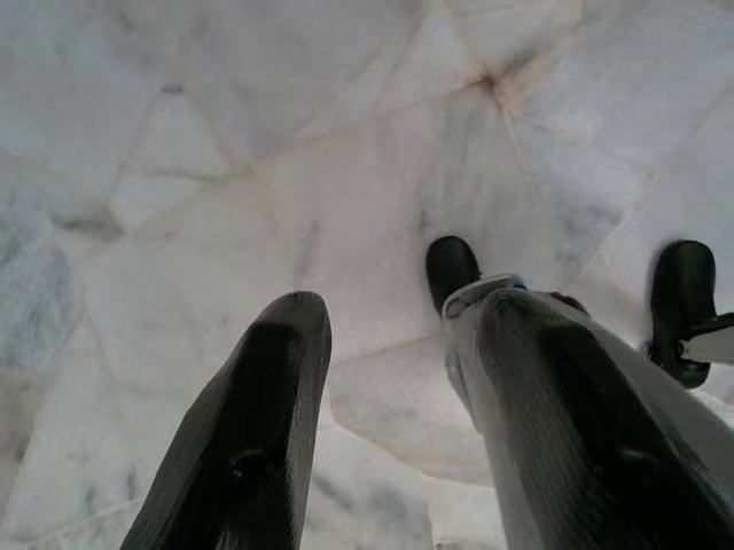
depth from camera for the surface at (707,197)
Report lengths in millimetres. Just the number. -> 629
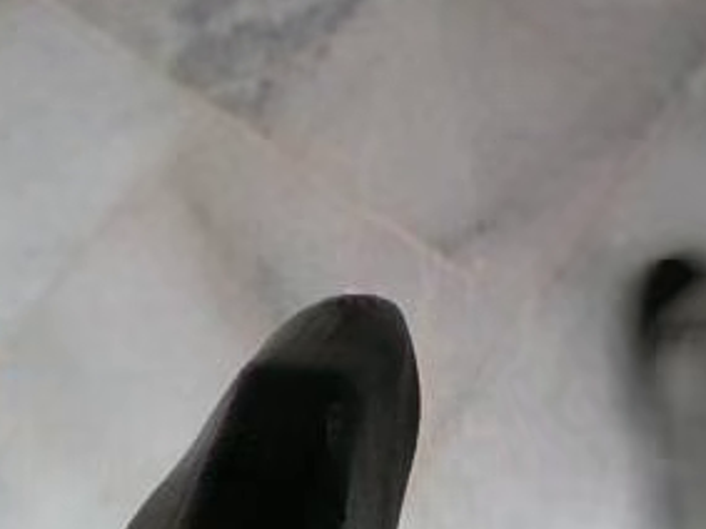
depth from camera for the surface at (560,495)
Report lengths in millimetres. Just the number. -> 645
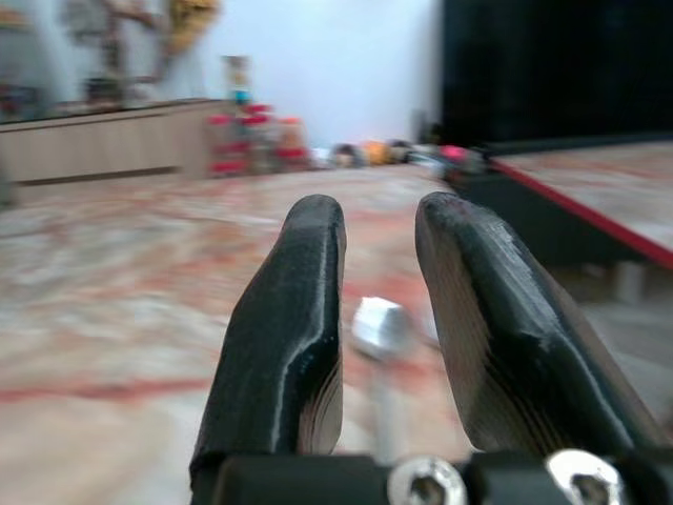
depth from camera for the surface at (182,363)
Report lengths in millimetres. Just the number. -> 299
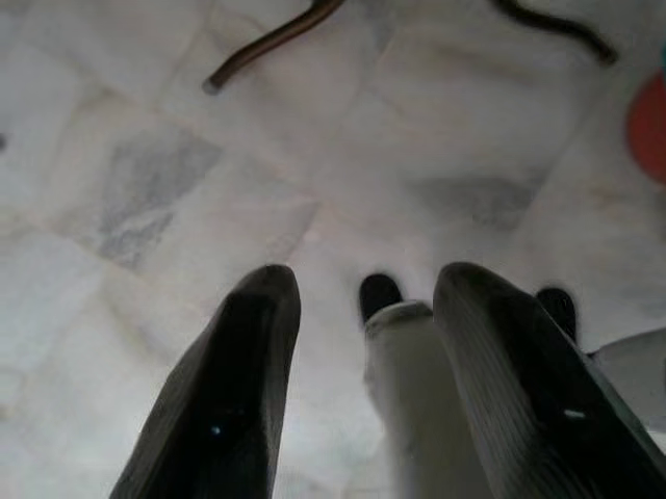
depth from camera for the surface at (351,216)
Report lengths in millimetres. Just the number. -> 669
